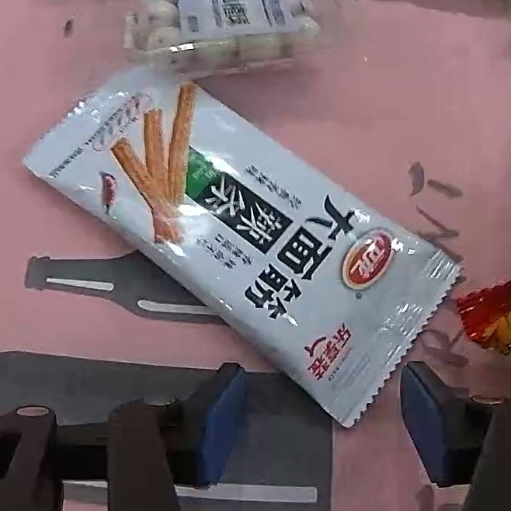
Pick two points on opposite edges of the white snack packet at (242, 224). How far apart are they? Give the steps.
Actual size: about 5.5 cm
Edges: (189, 290), (298, 157)
Size in pixels = sqrt((298 - 189)^2 + (290 - 157)^2) = 172 px
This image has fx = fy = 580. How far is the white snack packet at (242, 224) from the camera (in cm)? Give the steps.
Depth = focal length * actual size / size in pixels = 580 * 5.5 / 172 = 18.5 cm
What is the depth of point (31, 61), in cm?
19.8
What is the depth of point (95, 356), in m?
0.16
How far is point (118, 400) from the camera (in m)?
0.16
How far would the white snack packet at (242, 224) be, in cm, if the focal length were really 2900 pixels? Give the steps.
Depth = focal length * actual size / size in pixels = 2900 * 5.5 / 172 = 92.7 cm
